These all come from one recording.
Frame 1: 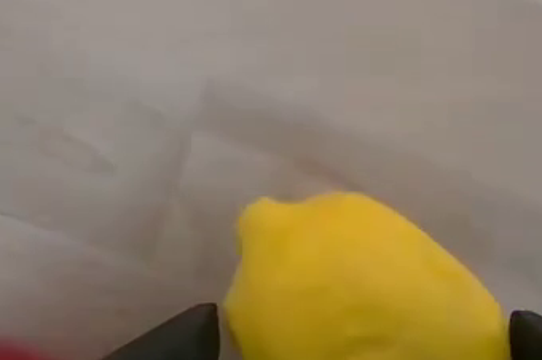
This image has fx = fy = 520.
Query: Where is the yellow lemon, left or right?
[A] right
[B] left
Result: [A] right
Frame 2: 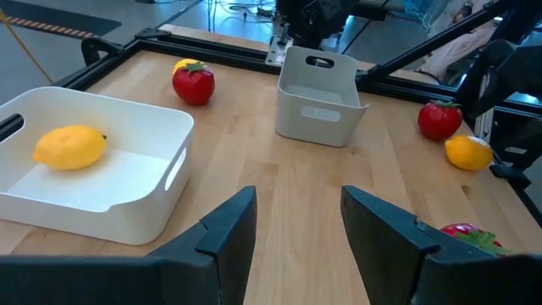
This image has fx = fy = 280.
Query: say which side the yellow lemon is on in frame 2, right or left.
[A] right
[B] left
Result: [B] left
